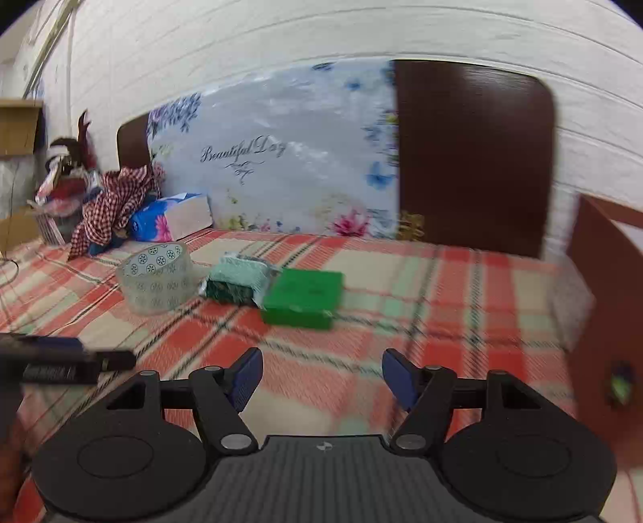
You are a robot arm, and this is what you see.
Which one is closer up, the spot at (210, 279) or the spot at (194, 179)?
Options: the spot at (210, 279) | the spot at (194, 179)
the spot at (210, 279)
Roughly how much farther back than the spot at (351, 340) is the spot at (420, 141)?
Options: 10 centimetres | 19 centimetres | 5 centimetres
10 centimetres
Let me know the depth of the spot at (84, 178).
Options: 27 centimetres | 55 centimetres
55 centimetres
